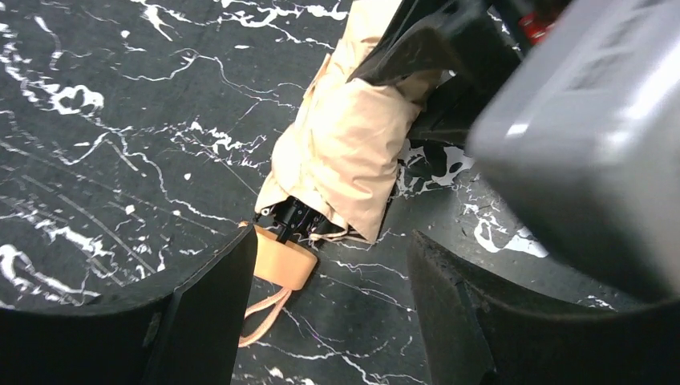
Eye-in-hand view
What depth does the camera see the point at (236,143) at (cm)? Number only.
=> 24.5
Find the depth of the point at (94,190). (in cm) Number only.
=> 25.3
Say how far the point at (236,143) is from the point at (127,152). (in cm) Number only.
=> 8.4
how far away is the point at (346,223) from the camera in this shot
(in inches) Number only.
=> 7.7
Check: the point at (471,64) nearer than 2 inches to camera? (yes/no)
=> no
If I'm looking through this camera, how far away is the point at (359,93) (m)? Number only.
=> 0.168
